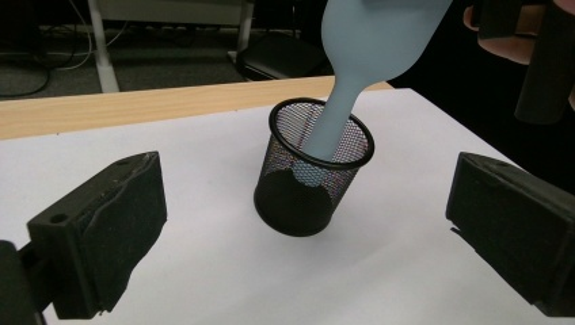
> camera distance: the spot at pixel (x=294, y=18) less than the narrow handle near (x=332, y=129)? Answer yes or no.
no
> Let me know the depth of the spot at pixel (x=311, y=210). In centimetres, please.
25.7
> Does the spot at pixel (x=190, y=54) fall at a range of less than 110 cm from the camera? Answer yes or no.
no
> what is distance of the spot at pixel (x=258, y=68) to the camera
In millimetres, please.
987
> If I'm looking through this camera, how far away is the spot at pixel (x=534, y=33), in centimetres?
18.5
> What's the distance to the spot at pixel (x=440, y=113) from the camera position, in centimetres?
55.4
